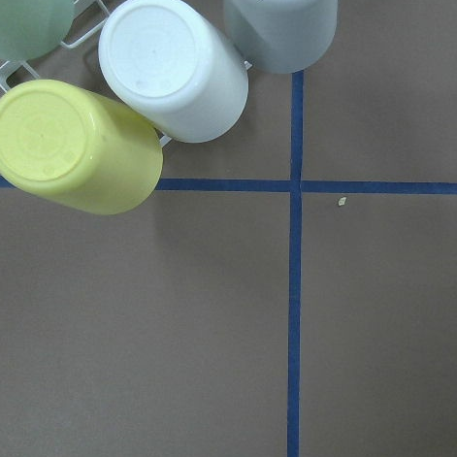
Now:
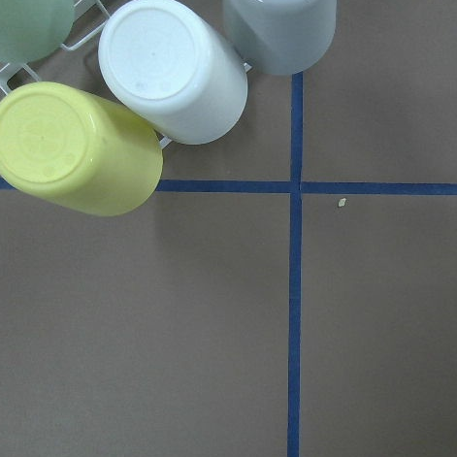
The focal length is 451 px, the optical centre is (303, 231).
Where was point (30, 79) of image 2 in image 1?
[30, 76]
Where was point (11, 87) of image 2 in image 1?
[10, 85]
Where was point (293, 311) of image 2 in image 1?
[293, 311]
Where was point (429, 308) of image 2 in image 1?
[429, 307]
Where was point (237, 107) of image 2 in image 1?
[237, 105]
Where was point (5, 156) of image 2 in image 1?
[4, 154]
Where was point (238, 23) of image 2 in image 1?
[238, 21]
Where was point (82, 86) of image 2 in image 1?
[82, 84]
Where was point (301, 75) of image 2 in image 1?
[301, 73]
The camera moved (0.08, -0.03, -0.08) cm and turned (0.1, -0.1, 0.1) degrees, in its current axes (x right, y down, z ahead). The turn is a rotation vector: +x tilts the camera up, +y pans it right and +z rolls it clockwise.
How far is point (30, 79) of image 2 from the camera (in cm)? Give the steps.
Same point in image 1: (30, 76)
Lens distortion: small
Corrected for the turn = (30, 76) rotated by (-0.1, 0.1, -0.1) degrees = (31, 78)
Shift in x = 31 − 30 = 1 px, too small to triangulate
Estimated depth ≈ 37.2 cm
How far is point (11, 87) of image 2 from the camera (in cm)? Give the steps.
Same point in image 1: (10, 85)
Lens distortion: small
Corrected for the turn = (10, 85) rotated by (-0.1, 0.1, -0.1) degrees = (11, 87)
Shift in x = 11 − 11 = 0 px, too small to triangulate
Estimated depth ≈ 37.2 cm
